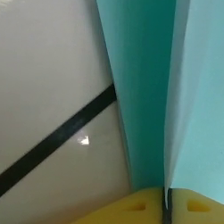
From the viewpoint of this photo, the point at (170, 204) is 0.082 meters away.
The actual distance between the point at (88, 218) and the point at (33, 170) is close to 0.015 meters.
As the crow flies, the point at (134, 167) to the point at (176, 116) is 0.018 meters.
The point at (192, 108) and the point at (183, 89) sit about 0.008 meters from each other.
